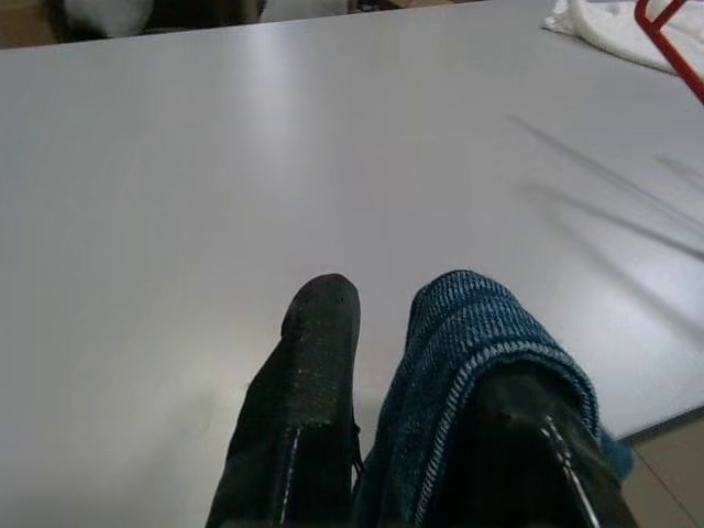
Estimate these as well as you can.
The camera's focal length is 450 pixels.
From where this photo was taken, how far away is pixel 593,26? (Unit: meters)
0.524
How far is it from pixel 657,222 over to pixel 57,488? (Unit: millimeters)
292
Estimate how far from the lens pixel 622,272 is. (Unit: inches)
8.7
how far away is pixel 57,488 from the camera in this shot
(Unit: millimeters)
141
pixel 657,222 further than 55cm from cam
No
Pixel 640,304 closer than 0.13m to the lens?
No
